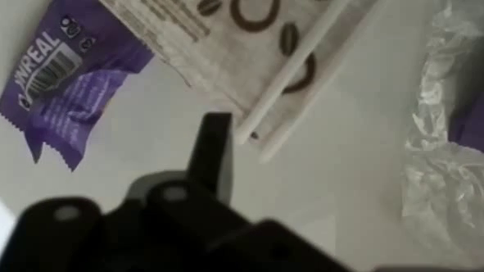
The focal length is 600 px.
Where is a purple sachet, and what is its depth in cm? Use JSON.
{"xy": [83, 52], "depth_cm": 24.5}
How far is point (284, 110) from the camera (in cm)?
16.8
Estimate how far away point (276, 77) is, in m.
0.162
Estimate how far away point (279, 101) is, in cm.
16.7
